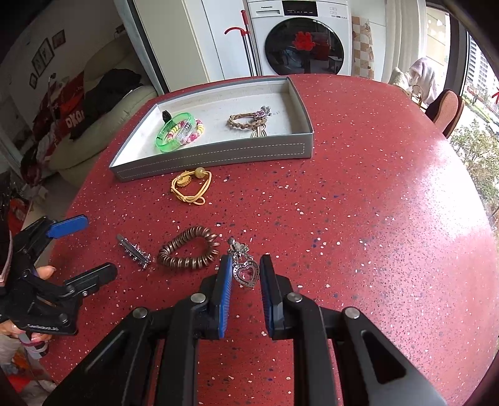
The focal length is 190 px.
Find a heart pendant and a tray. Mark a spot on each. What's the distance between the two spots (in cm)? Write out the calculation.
Heart pendant: pixel (245, 272), depth ≈ 12.6 cm
Tray: pixel (222, 144), depth ≈ 20.3 cm
Difference across the image ≈ 12.0 cm
Depth difference = 20.3 − 12.6 = 7.7 cm
Total distance = √(difference across the image² + depth difference²) = √(12.0² + 7.7²) = 14.3 cm
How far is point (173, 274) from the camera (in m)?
0.169
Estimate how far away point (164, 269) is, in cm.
17.3
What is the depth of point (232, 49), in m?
0.903
